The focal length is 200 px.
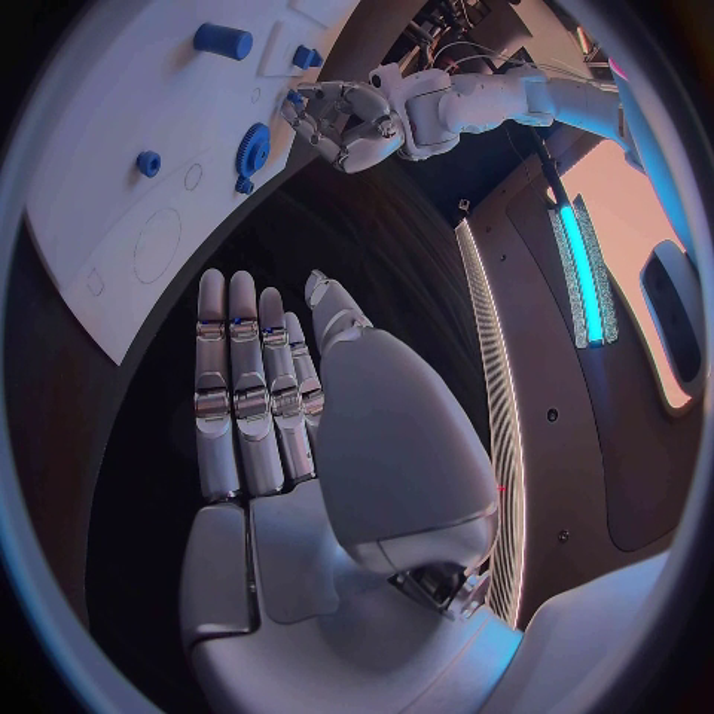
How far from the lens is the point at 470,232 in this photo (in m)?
2.586

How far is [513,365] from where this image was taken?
152.4 centimetres

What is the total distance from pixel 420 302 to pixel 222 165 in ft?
4.048

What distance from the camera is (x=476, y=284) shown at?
2.255 m

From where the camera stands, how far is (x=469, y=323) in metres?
1.902

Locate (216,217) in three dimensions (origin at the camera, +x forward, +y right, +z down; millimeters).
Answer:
(203, -177, -145)

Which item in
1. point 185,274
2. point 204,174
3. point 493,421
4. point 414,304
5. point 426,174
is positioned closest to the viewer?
point 204,174

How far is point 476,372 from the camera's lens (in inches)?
64.44

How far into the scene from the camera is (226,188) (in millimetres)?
188

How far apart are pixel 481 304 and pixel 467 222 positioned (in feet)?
4.750

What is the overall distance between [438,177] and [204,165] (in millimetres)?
3380

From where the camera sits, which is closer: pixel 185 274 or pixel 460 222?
pixel 185 274

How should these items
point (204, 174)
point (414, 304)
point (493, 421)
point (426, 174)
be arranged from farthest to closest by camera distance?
point (426, 174)
point (493, 421)
point (414, 304)
point (204, 174)

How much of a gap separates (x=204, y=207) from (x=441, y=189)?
3439 millimetres

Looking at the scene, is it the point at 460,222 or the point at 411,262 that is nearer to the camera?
the point at 411,262

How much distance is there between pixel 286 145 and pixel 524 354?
6.864ft

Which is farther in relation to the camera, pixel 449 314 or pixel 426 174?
pixel 426 174

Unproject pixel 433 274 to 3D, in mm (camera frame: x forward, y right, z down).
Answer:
(1576, 701, -562)

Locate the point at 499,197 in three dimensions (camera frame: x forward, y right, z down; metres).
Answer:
(2.152, 2.209, -1.914)

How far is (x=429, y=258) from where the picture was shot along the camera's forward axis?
1.632 meters

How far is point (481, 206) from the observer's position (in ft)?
8.156

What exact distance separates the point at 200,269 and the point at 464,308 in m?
2.268

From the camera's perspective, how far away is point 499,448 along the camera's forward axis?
139.0 cm
